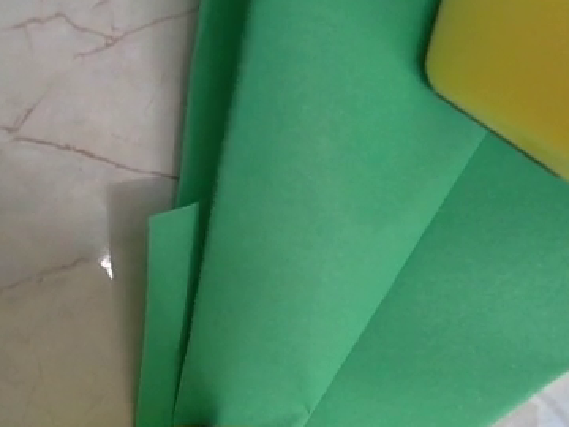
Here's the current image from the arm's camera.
[request] i need the depth for the plane at (339,244)
[reply] 8.8 cm.
[request] i need the depth for the point at (383,287)
[reply] 9.7 cm.
[request] i need the depth for the point at (486,266)
[reply] 9.6 cm.
[request] i need the depth for the point at (297,181)
[reply] 8.1 cm.
[request] i need the depth for the point at (446,98)
[reply] 8.2 cm.
[request] i need the depth for the point at (497,196)
[reply] 9.2 cm.
